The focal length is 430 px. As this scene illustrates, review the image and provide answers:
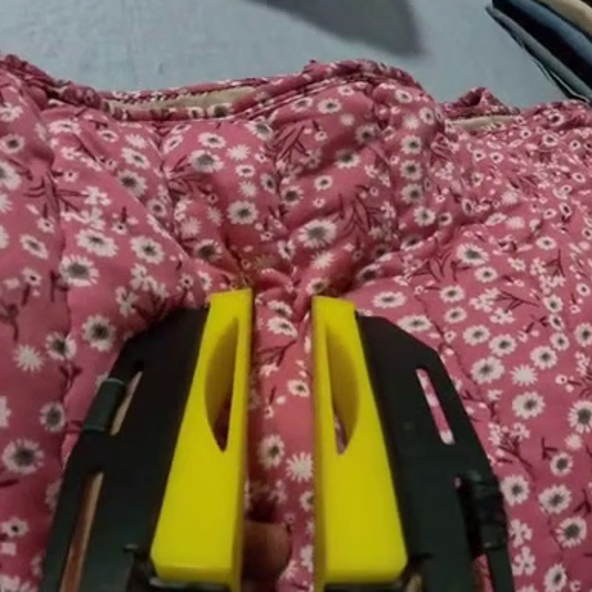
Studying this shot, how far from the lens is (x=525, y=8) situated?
1.855 feet

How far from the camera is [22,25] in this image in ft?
0.808

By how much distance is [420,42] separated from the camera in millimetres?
444

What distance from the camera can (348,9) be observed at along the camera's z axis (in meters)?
0.415

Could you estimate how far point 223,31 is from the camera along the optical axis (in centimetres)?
31.7

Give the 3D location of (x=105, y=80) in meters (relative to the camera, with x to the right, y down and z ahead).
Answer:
(-0.124, -0.144, 0.249)

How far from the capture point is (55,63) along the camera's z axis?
0.242 metres

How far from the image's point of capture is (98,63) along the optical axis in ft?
0.836

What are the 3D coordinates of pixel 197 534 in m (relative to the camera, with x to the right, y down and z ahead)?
(-0.016, 0.039, 0.063)

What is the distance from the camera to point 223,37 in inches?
12.35

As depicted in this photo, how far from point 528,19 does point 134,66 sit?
649 millimetres

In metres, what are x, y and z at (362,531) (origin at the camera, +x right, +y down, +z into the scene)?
(0.012, 0.039, 0.066)

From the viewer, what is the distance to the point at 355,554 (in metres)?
0.062
